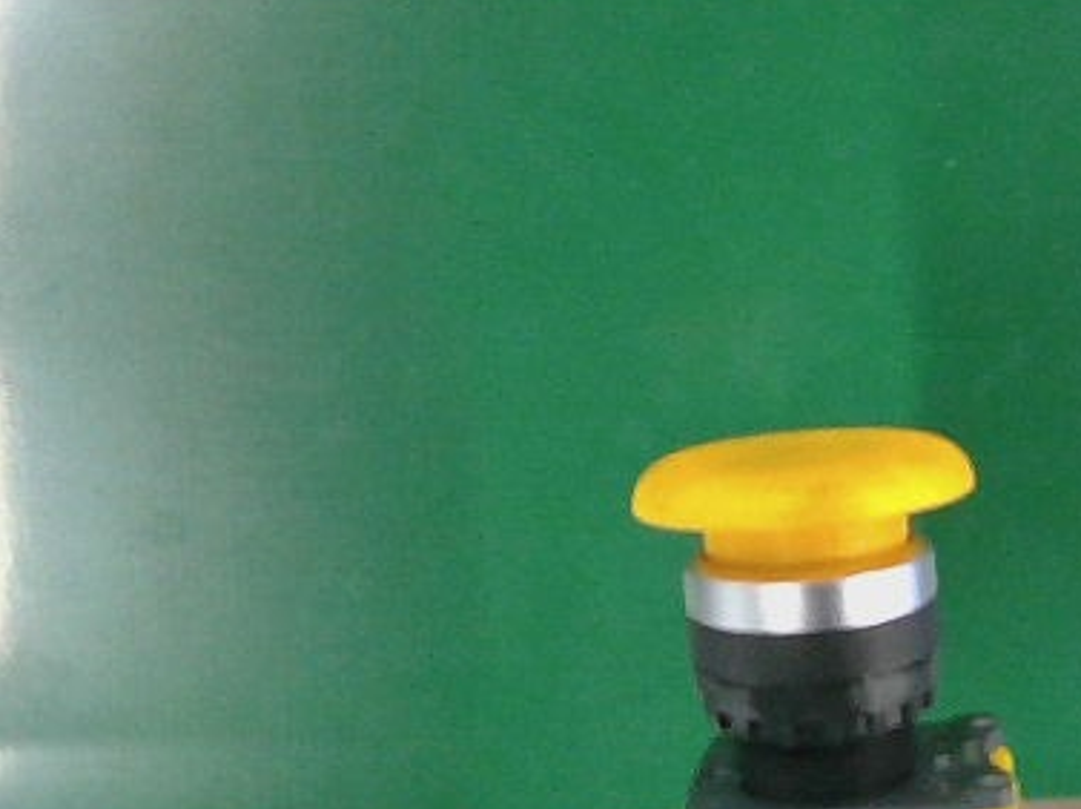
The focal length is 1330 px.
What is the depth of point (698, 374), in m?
0.23
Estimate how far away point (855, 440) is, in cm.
16.0
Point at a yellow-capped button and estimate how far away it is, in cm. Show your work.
Position in the image: (804, 503)
Edge pixels: (638, 516), (970, 492)
Span in pixels = √((970 − 638)² + (516 − 492)²) = 333 px
Real span ≈ 3.9 cm
Depth = focal length × real span ÷ span in pixels = 1330 × 3.9 ÷ 333 = 15.6 cm
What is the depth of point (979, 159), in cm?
23.1
